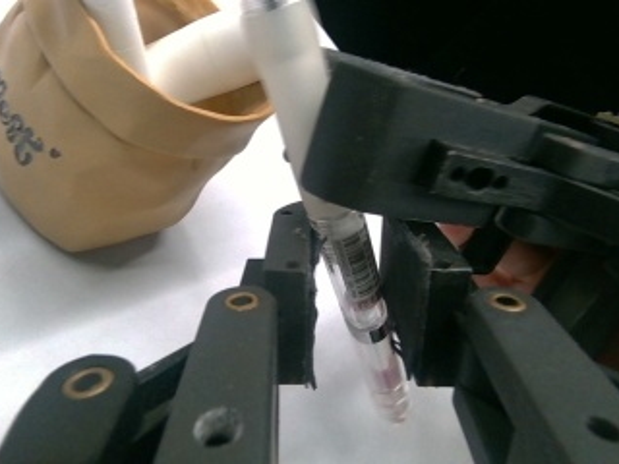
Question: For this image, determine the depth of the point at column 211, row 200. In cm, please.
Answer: approximately 21.4 centimetres

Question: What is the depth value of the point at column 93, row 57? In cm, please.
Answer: approximately 10.2 centimetres

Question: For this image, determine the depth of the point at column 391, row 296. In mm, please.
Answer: approximately 95 millimetres

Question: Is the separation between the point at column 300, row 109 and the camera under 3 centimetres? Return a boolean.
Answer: false

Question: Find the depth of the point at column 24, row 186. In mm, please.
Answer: approximately 129 millimetres

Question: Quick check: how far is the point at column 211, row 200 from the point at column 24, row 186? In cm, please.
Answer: approximately 9.4 centimetres

